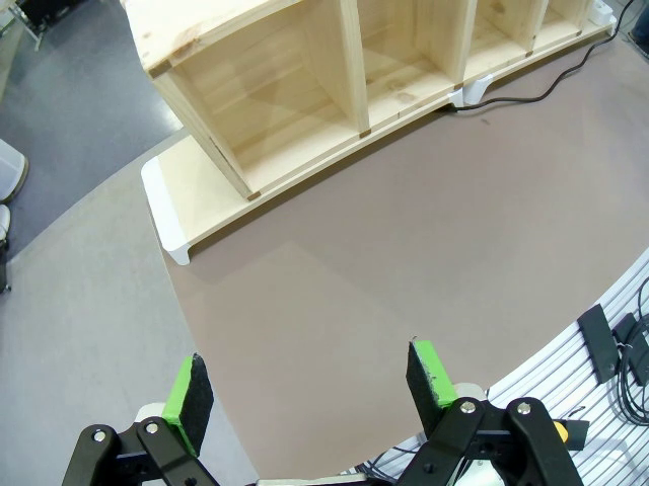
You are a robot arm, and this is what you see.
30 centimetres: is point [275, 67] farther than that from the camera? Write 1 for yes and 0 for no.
1
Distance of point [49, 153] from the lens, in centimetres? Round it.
Depth: 183 centimetres.
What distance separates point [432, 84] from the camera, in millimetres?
Estimated at 534 millimetres.
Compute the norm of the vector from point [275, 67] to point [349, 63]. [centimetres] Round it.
That's roughly 21 centimetres.
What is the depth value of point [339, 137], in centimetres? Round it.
Somewhere near 53 centimetres.
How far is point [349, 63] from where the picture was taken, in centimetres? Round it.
I'd estimate 40 centimetres.
